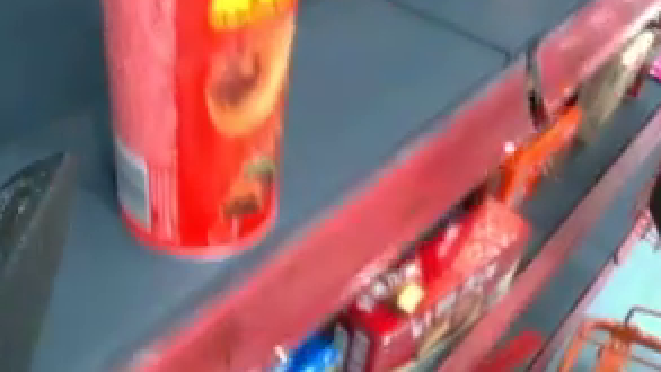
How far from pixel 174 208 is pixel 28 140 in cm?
9.4

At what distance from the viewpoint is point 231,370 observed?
0.286 m

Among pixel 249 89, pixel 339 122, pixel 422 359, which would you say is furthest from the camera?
pixel 422 359

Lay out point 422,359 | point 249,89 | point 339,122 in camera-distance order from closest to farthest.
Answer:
1. point 249,89
2. point 339,122
3. point 422,359

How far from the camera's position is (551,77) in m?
0.471

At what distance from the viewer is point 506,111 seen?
17.35 inches

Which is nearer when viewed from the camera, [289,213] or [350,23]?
[289,213]

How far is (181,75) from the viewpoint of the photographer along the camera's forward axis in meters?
0.234

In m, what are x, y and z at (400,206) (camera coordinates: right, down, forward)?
(0.034, 0.010, 0.363)

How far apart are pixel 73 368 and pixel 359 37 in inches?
10.27

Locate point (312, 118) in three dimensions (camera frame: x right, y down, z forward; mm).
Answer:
(-9, -33, 364)

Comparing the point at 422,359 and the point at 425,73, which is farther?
the point at 422,359

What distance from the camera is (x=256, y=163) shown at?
0.885 feet

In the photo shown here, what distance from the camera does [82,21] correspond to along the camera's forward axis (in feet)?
1.296

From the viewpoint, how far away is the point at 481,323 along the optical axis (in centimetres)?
79.5

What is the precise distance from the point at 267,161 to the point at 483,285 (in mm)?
503

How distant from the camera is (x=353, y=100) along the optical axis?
0.382 m

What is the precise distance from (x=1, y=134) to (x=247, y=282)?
0.132 meters

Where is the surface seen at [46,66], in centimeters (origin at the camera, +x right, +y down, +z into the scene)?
(-14.0, -5.9, 36.1)

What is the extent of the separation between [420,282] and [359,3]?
288 mm

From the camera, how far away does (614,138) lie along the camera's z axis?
1085mm

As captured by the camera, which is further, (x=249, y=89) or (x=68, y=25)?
(x=68, y=25)

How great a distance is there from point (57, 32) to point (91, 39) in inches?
0.71
